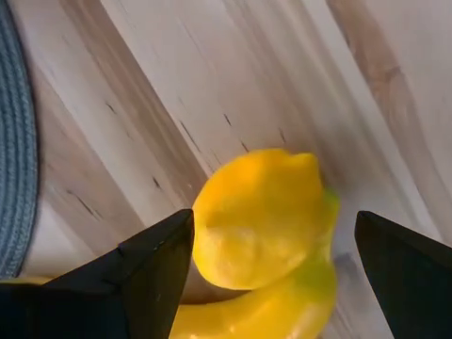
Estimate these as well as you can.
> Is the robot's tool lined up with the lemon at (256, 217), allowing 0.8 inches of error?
Yes.
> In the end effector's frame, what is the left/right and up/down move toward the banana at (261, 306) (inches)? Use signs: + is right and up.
-0.3, -1.9
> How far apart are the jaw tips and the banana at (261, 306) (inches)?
2.0
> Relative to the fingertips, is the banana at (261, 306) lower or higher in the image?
Lower.
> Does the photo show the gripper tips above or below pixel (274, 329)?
Above.
